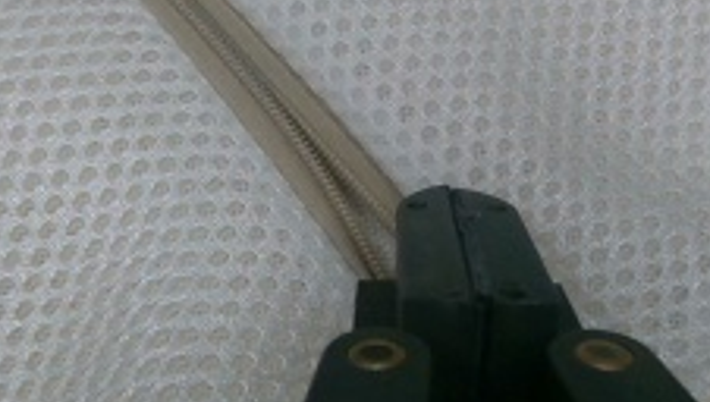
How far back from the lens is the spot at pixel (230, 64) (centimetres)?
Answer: about 11.5 cm
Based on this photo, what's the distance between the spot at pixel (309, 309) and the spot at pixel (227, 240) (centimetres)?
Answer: about 1.5 cm
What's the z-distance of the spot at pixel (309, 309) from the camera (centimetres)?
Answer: about 9.5 cm
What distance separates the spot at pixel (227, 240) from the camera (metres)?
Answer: about 0.098 m
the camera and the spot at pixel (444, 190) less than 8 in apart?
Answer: yes
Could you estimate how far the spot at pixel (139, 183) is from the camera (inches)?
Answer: about 4.0 in
